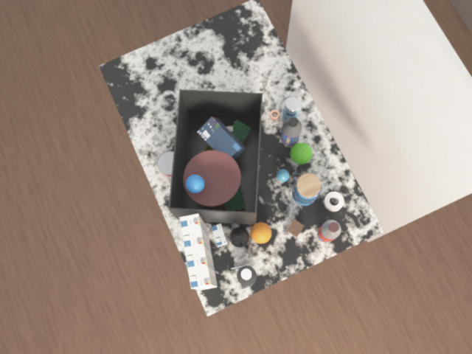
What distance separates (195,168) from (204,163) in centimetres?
3.2

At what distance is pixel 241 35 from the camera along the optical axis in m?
1.842

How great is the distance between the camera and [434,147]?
56.45 inches

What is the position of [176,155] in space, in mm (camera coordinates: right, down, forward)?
(-184, -65, 1545)

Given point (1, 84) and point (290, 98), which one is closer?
point (290, 98)

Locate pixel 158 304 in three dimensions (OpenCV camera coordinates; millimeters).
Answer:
(-391, 642, 2508)

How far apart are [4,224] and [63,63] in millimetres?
949

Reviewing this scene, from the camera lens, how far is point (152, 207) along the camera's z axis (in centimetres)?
262.6

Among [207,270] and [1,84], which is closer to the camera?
[207,270]

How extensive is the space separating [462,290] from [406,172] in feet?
3.640

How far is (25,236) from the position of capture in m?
2.610

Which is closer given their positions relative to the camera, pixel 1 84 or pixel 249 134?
pixel 249 134

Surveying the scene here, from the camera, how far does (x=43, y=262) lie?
257.6 cm

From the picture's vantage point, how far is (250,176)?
5.614 feet

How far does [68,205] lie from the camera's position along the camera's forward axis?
2642 millimetres

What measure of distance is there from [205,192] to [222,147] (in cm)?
14.9

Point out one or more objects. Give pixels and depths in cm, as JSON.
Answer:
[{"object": "box", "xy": [219, 234], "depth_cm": 163.7}]

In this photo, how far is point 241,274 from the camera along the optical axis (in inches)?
55.51
